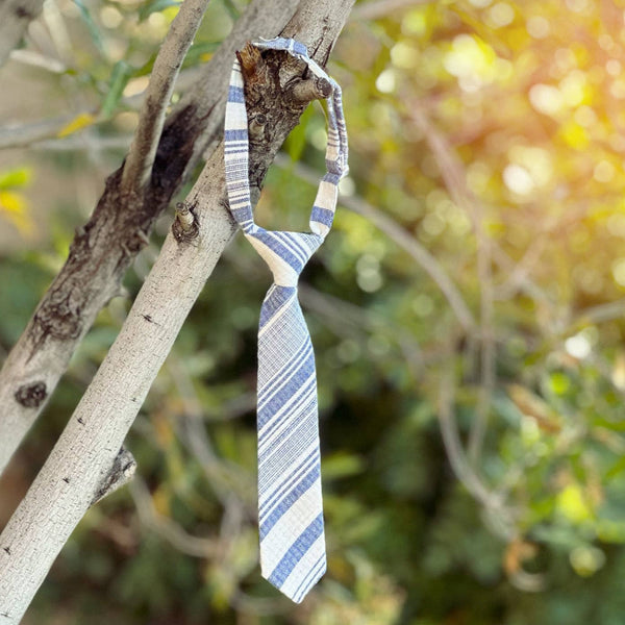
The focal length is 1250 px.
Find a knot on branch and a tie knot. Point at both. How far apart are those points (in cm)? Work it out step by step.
Knot on branch: at (117, 475), depth ≈ 94.2 cm
Tie knot: at (284, 252), depth ≈ 91.6 cm
Difference in the image plane ≈ 20.9 cm
Depth difference = 94.2 - 91.6 = 2.6 cm
Straight-line distance = √(difference in the image plane² + depth difference²) = √(20.9² + 2.6²) = 21.1 cm
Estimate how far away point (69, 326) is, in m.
1.07
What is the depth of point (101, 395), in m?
0.92
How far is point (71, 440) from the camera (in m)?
0.92
